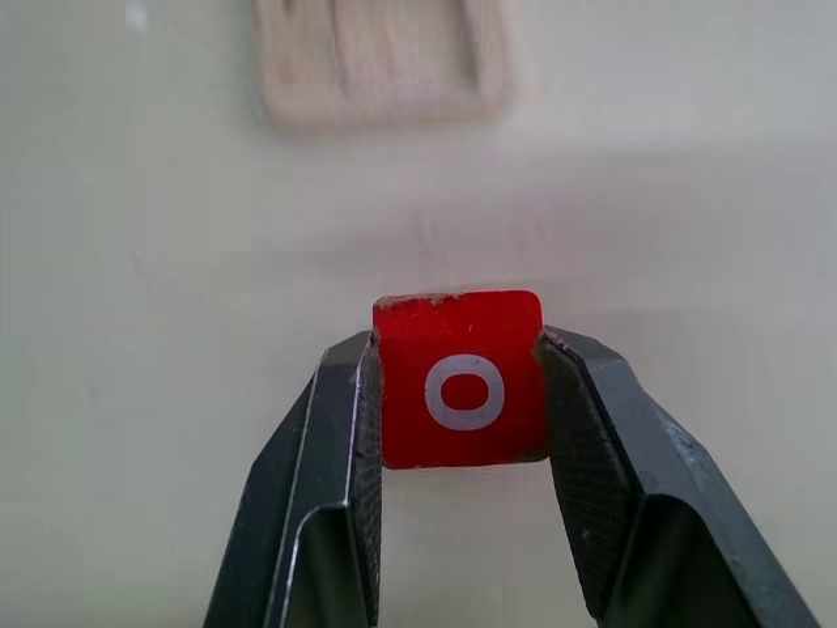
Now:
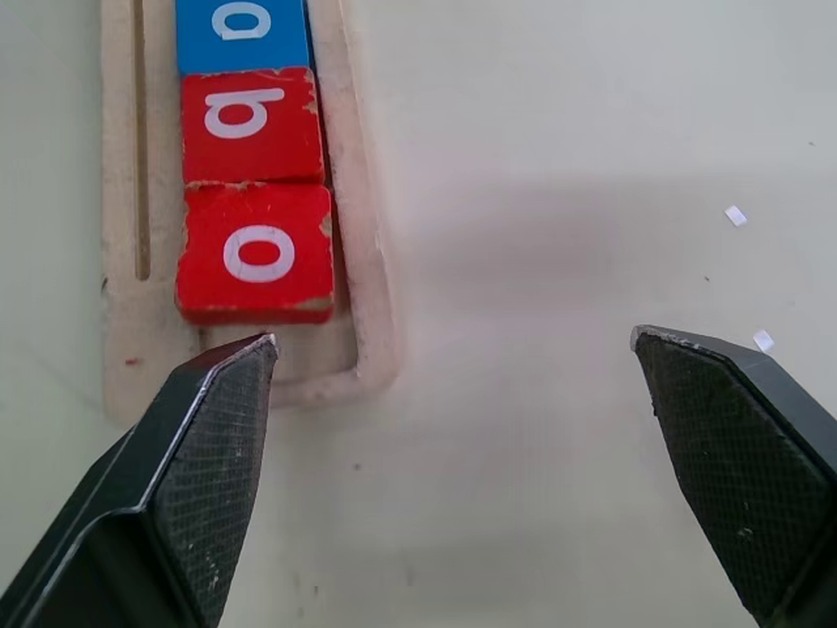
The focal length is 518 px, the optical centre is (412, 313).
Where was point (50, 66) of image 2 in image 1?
out of view
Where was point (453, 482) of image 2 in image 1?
[533, 152]
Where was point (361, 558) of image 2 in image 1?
[457, 204]
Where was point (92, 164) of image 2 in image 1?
out of view
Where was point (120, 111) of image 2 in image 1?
out of view
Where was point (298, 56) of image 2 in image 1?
out of view
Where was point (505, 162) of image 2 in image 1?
out of view
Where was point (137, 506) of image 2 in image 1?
on the gripper
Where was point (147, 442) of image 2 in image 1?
on the gripper
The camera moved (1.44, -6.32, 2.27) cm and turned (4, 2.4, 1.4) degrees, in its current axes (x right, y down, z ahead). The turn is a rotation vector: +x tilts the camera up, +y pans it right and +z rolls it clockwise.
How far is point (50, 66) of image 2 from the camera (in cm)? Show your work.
In image 1: out of view, so can't triangulate
Estimated depth ≈ 12.5 cm
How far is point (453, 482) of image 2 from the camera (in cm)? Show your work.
In image 1: (533, 152)
Lens distortion: small
With the camera's turn undone = (533, 152) rotated by (-4, -2.4, -1.4) degrees = (505, 190)
Parallax in y = 190 - 482 = -292 px
Pixels from centre = 190 - 313 = -123 px
Depth = (focal length * move down - pixels from centre * move ahead) / parallax = (518 * (-6.32) - (-123) * 2.27) / (-292) = (-3273.76 - (-279.21)) / (-292) = -2994.55 / (-292) = 10.3 cm
